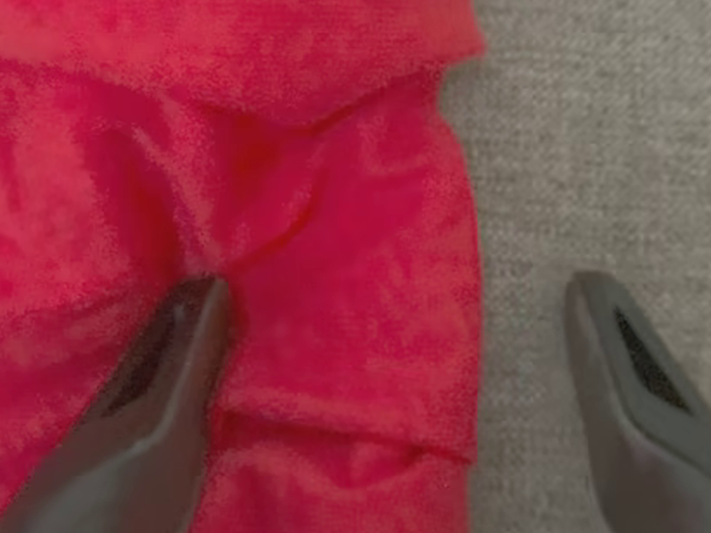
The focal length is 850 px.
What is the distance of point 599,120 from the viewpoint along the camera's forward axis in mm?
106

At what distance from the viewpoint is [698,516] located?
0.07 m

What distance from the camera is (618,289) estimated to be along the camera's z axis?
9.8 centimetres

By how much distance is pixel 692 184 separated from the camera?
0.10 metres

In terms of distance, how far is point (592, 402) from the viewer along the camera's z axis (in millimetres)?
90

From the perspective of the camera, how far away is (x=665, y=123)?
0.340 ft

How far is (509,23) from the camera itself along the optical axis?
0.365ft

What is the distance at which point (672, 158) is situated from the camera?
0.10 metres

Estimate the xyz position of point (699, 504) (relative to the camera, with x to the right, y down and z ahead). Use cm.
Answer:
(3.0, 2.1, 7.1)

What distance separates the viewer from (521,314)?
105 millimetres
